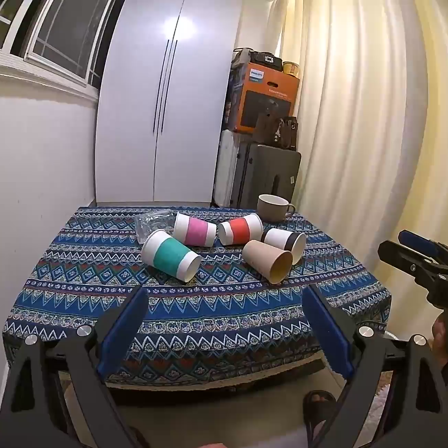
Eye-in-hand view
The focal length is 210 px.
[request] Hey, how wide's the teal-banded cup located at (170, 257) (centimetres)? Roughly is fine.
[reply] 6 centimetres
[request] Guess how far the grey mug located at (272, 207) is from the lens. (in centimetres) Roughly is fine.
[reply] 64 centimetres
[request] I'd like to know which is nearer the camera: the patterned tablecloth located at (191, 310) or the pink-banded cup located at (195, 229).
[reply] the patterned tablecloth
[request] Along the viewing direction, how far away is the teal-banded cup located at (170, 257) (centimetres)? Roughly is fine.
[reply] 35 centimetres
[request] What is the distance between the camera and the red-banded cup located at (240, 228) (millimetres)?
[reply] 487 millimetres
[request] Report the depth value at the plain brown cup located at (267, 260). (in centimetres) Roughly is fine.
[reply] 38 centimetres
